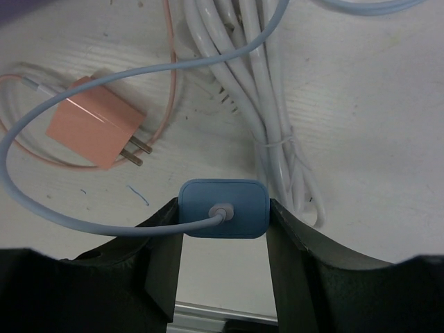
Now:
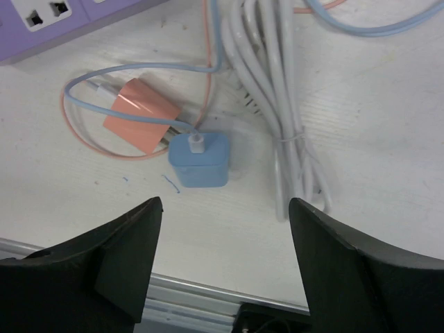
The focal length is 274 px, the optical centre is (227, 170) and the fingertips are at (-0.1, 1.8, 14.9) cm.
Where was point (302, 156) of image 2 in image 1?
[292, 163]
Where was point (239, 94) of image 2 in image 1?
[213, 89]
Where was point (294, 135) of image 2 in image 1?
[281, 139]
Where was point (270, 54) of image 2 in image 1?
[249, 39]
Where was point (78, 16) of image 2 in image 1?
out of view
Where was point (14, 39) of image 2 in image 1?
out of view
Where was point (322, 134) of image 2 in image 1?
[314, 134]
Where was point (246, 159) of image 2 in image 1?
[225, 167]
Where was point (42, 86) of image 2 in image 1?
out of view
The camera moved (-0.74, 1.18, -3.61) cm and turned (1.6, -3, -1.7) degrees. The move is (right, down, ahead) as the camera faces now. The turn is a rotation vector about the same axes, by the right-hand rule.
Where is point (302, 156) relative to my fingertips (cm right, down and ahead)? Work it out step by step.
Same point in image 1: (292, 163)
Lens distortion: small
Without the rotation = (292, 163) rotated by (-1.6, 3, 1.7) degrees = (307, 173)
Disparity in y = 173 − 156 = 17 px
Pixels from centre = 173 − 170 = 3 px
Depth = (focal length × move down − pixels from centre × move ahead) ÷ disparity = (274 × 1.18 − 3 × (-3.61)) ÷ 17 = (323.32 − (-10.83)) ÷ 17 = 334.15 ÷ 17 = 19.7 cm
Right of the camera = (x − centre x) × depth ÷ focal length = (302 − 227) × 19.7 ÷ 274 = 5.4 cm
Down from the camera = (y − centre y) × depth ÷ focal length = (156 − 170) × 19.7 ÷ 274 = -1.0 cm
Offset = (right, down, depth) − fingertips = (5.4, -1.0, 19.7) − (-0.1, 1.8, 14.9) = (5.5, -2.8, 4.8) cm
Between the fingers? no
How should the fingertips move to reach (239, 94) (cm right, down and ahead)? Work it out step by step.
Same point in image 1: (213, 89)
Lens distortion: small
Without the rotation = (213, 89) rotated by (-1.6, 3, 1.7) degrees = (230, 97)
Disparity in x = 230 − 239 = -9 px, too small to triangulate
Depth by eye ≈ 20.6 cm
Right of the camera = (x − centre x) × depth ÷ focal length = (239 − 227) × 20.6 ÷ 274 = 0.9 cm
Down from the camera = (y − centre y) × depth ÷ focal length = (94 − 170) × 20.6 ÷ 274 = -5.7 cm
Offset = (right, down, depth) − fingertips = (0.9, -5.7, 20.6) − (-0.1, 1.8, 14.9) = (1.0, -7.5, 5.7) cm
Between the fingers? no
